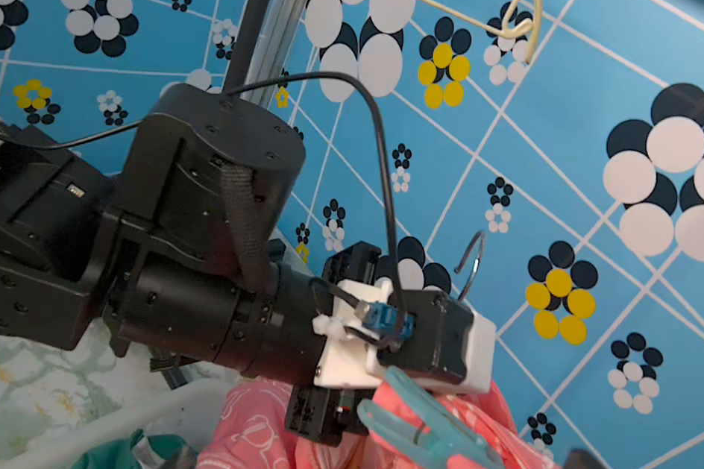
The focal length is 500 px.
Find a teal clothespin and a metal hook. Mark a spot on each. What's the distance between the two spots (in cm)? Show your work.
Teal clothespin: at (440, 438), depth ≈ 18.9 cm
Metal hook: at (480, 235), depth ≈ 69.4 cm
Offset in the image plane ≈ 13.5 cm
Depth offset = 69.4 − 18.9 = 50.5 cm
Distance = √(offset in the image plane² + depth offset²) = √(13.5² + 50.5²) = 52.3 cm
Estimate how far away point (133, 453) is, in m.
0.436
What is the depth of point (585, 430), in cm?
61.9
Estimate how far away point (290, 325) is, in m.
0.264
